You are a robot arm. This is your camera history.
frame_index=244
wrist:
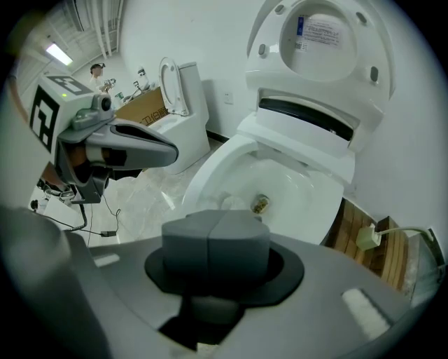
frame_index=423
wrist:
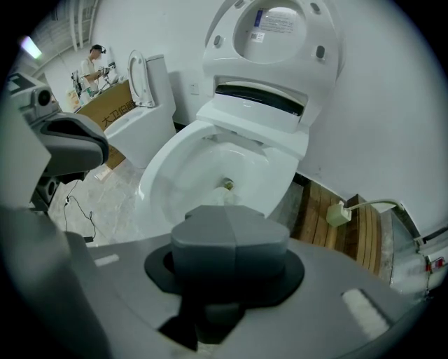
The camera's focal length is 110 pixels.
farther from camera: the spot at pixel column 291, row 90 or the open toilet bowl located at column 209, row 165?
the open toilet bowl located at column 209, row 165
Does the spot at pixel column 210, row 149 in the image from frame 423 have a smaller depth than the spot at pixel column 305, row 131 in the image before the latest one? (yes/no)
no
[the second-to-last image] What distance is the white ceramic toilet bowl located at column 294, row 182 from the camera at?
approximately 35.2 cm
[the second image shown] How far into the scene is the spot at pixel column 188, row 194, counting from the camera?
approximately 37.9 cm
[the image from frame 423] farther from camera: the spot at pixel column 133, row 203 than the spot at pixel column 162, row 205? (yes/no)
yes
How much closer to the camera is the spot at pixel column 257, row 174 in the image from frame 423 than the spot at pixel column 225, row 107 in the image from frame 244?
30.1 cm
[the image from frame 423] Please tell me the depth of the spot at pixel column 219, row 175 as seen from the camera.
approximately 48.6 cm
